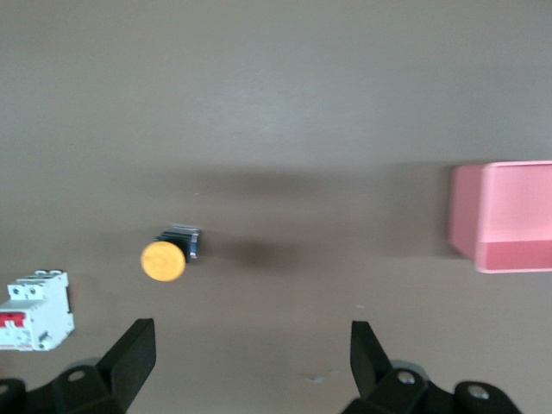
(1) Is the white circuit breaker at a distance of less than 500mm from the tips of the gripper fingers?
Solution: Yes
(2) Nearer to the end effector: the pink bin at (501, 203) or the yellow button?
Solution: The yellow button
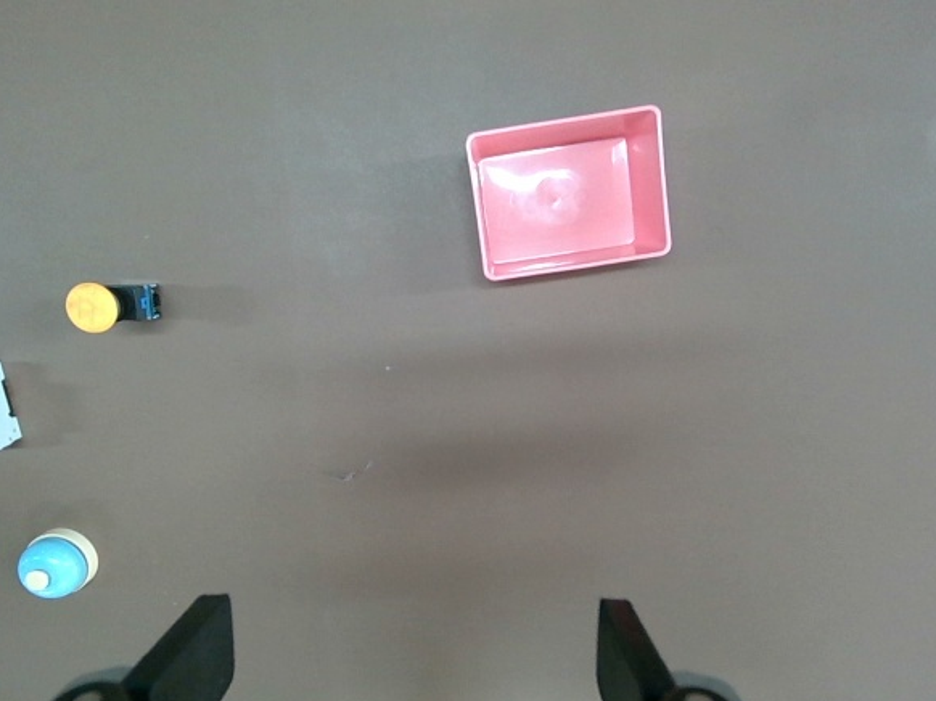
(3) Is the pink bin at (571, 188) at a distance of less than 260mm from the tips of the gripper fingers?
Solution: No
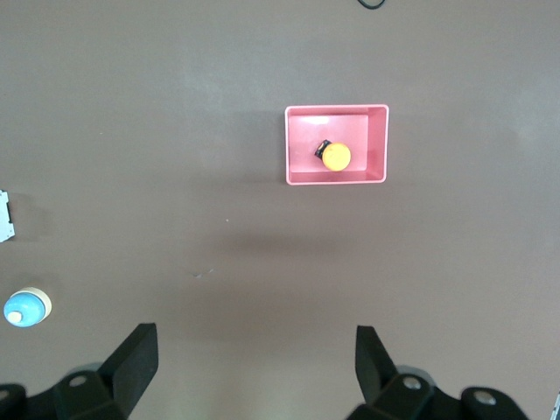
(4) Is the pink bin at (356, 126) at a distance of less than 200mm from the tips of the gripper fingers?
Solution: No
